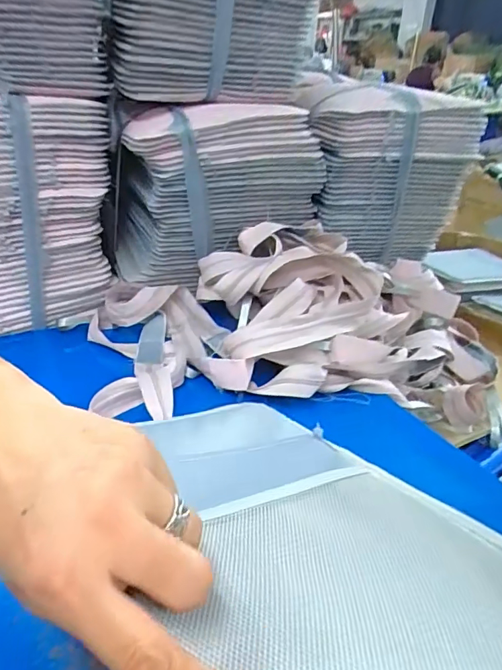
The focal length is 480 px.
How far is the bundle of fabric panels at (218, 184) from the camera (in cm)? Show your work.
Edges: (118, 182), (324, 182)
Actual size ≈ 33.8 cm
Size in the image = 324 − 118 = 206 px
Depth = focal length × actual size ÷ size in the image = 480 × 33.8 ÷ 206 = 78.8 cm
